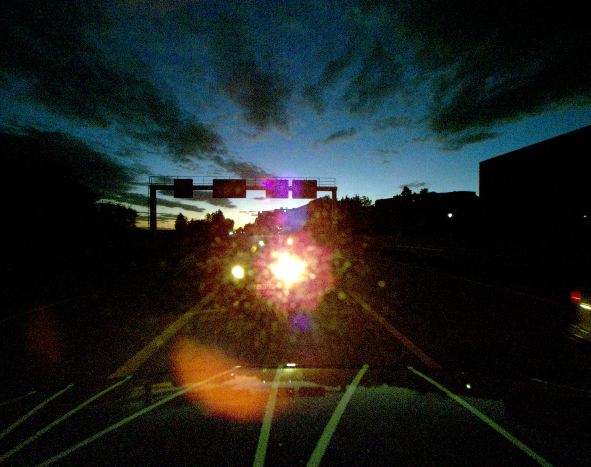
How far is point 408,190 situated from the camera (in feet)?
207

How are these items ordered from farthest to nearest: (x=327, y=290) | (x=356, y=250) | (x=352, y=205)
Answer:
(x=352, y=205), (x=356, y=250), (x=327, y=290)

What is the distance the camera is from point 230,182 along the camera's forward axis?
2968cm

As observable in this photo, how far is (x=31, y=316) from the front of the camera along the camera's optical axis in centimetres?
528

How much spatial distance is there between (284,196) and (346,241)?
1173cm

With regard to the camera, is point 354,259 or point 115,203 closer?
point 354,259

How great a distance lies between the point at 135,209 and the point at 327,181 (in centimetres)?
2216

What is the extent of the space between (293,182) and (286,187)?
1.32 metres

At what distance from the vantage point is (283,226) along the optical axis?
20.6 m

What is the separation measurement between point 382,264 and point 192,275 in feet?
28.4

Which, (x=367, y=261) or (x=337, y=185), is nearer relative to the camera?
(x=367, y=261)

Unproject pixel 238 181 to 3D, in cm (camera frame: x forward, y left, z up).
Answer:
(3017, 689, 619)

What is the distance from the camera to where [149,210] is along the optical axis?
28.6 meters

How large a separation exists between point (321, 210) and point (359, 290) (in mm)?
67977

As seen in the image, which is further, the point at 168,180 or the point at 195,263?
the point at 168,180

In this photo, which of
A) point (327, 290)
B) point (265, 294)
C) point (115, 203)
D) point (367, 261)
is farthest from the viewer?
point (115, 203)

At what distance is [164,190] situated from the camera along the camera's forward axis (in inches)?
1143

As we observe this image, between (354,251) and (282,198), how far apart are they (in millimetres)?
14096

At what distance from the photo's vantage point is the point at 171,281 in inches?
357

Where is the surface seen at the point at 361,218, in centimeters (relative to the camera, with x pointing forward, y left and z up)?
(5894, -1509, 349)

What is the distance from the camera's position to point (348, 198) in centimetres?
6391

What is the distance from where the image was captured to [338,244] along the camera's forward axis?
26.0 meters

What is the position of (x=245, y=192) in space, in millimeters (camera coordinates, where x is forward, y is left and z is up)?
(30241, 6041, 4961)
